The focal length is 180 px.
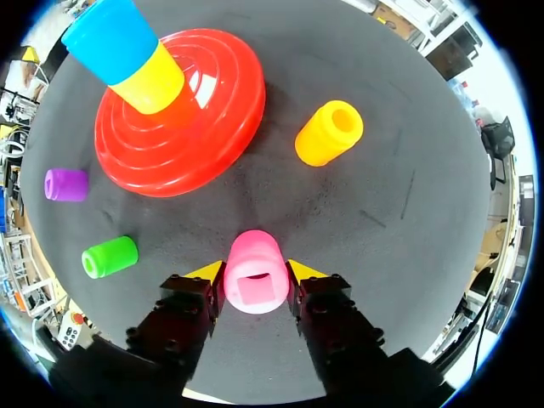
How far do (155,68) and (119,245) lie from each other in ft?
0.456

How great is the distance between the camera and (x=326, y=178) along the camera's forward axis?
12.9cm

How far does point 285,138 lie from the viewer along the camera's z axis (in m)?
0.130

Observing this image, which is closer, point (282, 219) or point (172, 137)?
point (172, 137)

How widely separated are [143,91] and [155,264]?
0.450 ft

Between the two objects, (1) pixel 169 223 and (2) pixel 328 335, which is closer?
(2) pixel 328 335

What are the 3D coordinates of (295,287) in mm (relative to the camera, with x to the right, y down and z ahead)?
(17, 45, 82)

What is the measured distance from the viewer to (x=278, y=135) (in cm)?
13.0

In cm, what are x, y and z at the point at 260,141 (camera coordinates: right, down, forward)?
(-0.1, -4.3, 13.0)

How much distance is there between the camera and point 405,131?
0.130 meters

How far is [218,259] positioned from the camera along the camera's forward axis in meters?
0.129

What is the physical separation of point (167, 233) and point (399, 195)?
0.203 meters

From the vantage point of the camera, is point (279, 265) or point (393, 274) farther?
point (393, 274)

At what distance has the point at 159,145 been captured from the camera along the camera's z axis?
0.348 feet

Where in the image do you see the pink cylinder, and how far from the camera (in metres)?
(253,288), 0.083 metres

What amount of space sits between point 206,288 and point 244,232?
2.40 inches

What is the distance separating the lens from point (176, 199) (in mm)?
129

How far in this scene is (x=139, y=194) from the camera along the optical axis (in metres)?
0.128
